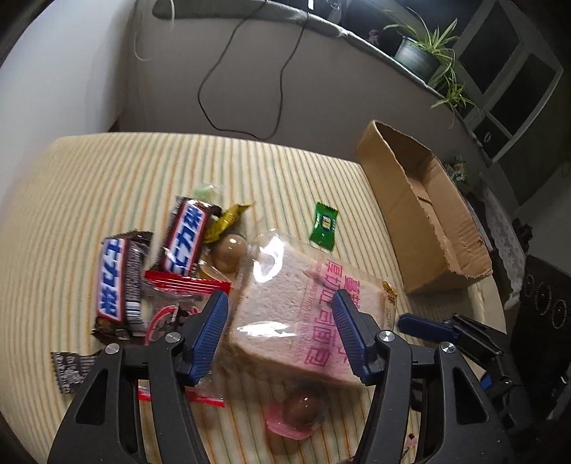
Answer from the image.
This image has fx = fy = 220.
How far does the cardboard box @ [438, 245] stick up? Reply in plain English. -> It's 62 mm tall.
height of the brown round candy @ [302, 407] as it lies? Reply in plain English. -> Its top is 15 mm up.
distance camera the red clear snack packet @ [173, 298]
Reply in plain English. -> Close to 107 mm.
